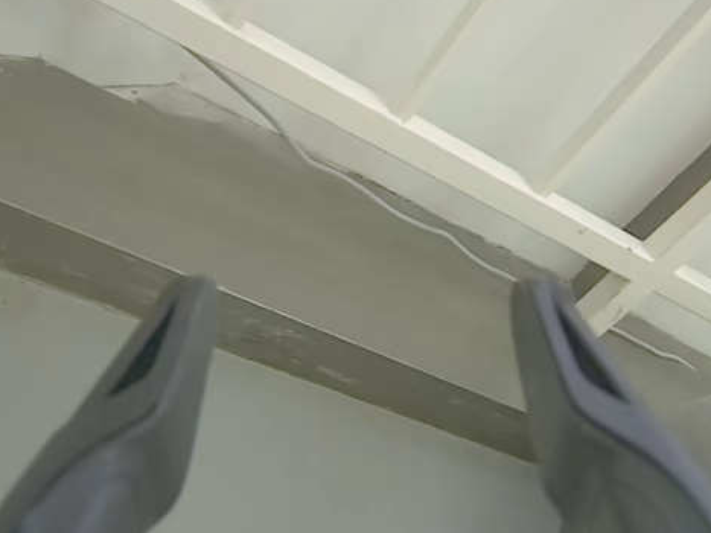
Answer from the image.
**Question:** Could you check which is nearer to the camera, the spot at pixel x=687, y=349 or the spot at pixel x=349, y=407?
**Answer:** The spot at pixel x=349, y=407

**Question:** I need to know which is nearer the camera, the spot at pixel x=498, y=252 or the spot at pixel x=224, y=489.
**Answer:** The spot at pixel x=224, y=489

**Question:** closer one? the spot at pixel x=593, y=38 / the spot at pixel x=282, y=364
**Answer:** The spot at pixel x=282, y=364

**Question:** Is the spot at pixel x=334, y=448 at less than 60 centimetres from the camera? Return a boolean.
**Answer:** False

